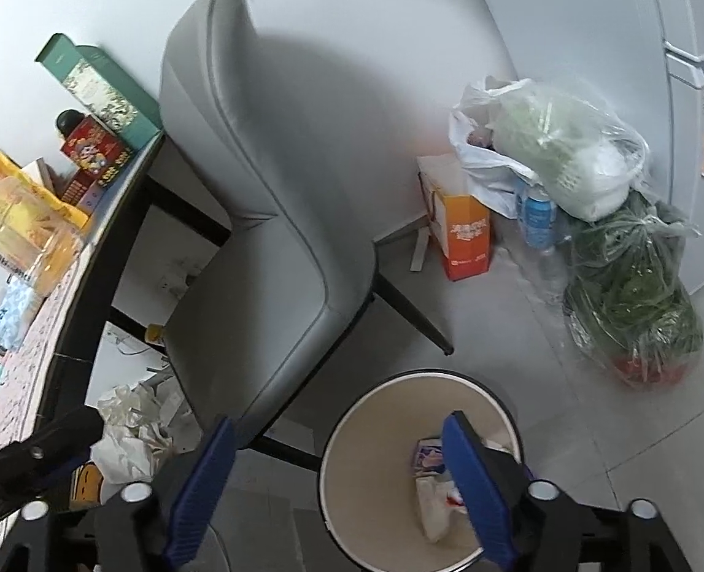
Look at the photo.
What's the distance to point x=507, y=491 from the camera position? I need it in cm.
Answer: Its depth is about 7.5 cm.
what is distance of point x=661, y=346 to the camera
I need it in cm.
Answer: Looks like 48.9 cm.
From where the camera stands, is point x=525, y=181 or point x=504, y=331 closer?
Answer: The nearer one is point x=525, y=181.
